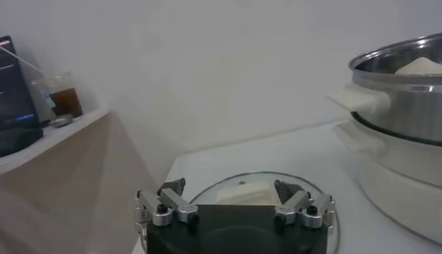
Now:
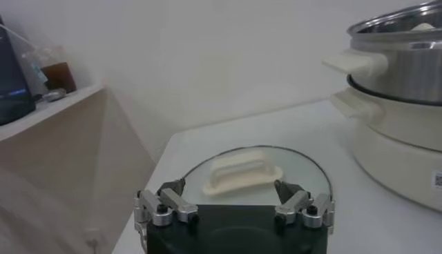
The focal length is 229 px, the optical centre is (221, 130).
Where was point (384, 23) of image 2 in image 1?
[383, 56]
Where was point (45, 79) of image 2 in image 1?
[53, 105]
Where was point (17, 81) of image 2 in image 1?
[25, 107]
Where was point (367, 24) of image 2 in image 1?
[367, 57]
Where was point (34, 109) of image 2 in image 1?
[42, 136]
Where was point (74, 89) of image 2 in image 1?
[81, 113]
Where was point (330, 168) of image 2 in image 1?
[336, 197]
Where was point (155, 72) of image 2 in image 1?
[160, 97]
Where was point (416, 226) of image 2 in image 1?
out of view
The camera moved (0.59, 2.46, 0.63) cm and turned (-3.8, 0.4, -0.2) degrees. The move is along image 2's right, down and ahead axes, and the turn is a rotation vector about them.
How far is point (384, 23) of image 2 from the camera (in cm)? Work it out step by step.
In image 1: (383, 56)
Lens distortion: small
Corrected for the turn = (383, 56) rotated by (3.8, -0.4, 0.2) degrees = (385, 40)
Shift in y = 40 − 23 = 17 px
Pixels from centre = 40 − 130 = -90 px
Depth = (focal length × move down − pixels from centre × move ahead) ÷ shift = (229 × 2.46 − (-90) × 0.63) ÷ 17 = (563.34 − (-56.7)) ÷ 17 = 620.04 ÷ 17 = 36.5 cm
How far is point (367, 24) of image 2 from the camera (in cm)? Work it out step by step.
In image 1: (367, 57)
Lens distortion: small
Corrected for the turn = (367, 57) rotated by (3.8, -0.4, 0.2) degrees = (368, 41)
Shift in y = 41 − 24 = 17 px
Pixels from centre = 41 − 130 = -89 px
Depth = (focal length × move down − pixels from centre × move ahead) ÷ shift = (229 × 2.46 − (-89) × 0.63) ÷ 17 = (563.34 − (-56.07)) ÷ 17 = 619.41 ÷ 17 = 36.4 cm
